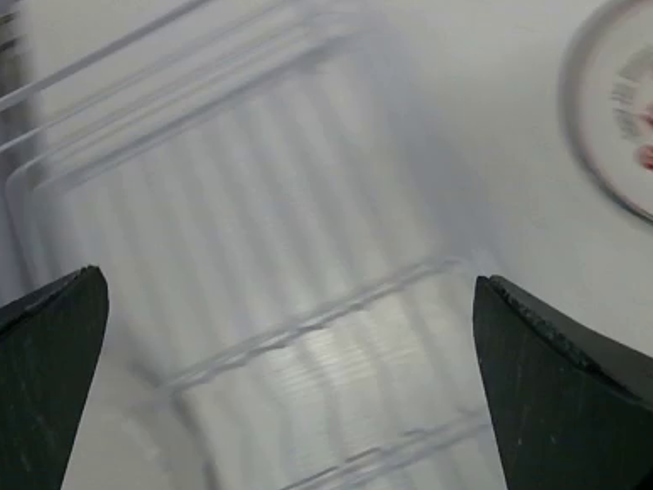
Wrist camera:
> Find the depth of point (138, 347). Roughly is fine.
506 mm.
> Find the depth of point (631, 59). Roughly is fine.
481 mm.
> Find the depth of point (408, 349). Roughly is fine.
468 mm.
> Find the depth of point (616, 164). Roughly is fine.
467 mm.
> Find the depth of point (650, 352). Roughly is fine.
439 mm.
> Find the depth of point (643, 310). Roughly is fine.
445 mm.
